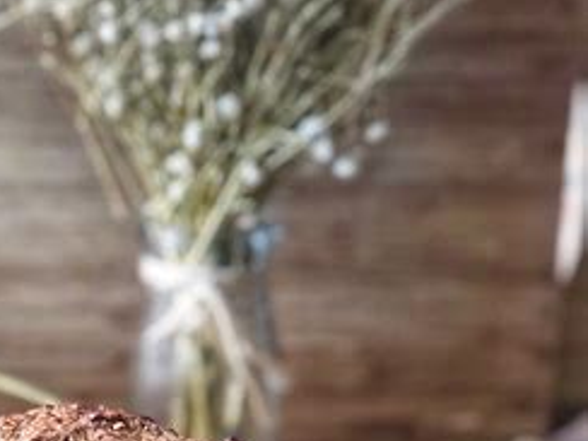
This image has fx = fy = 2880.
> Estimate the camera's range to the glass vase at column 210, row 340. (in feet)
3.6 feet.
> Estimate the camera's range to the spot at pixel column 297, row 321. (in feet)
4.1 feet.
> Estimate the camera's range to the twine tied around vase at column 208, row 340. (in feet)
3.6 feet.
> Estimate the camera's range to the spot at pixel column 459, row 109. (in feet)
4.0 feet.
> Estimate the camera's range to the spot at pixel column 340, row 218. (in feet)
4.0 feet.
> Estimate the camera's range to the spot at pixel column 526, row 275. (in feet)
4.1 feet.
